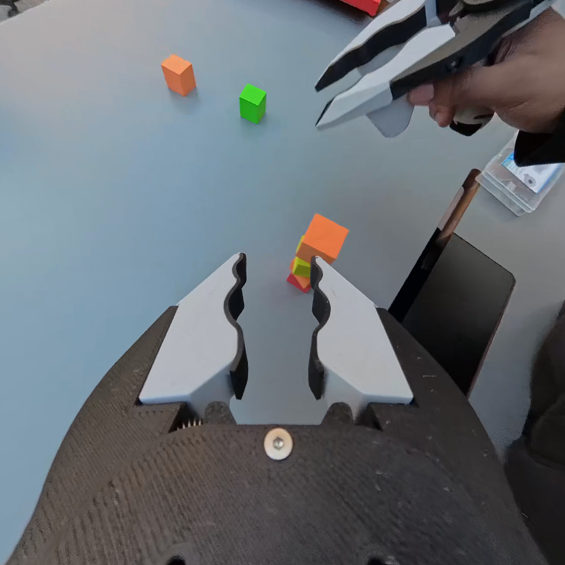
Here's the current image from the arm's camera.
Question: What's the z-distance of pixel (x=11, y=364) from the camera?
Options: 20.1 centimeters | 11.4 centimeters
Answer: 20.1 centimeters

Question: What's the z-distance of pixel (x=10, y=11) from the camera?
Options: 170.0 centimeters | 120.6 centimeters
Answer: 120.6 centimeters

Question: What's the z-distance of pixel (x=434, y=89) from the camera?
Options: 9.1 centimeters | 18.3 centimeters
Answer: 18.3 centimeters

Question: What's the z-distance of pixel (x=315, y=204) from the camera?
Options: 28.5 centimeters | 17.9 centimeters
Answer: 28.5 centimeters

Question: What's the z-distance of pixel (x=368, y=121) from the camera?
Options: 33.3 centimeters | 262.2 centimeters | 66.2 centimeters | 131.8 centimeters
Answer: 33.3 centimeters

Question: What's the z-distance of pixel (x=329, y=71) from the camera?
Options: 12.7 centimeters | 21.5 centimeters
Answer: 21.5 centimeters

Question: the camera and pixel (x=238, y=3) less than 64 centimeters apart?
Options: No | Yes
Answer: Yes

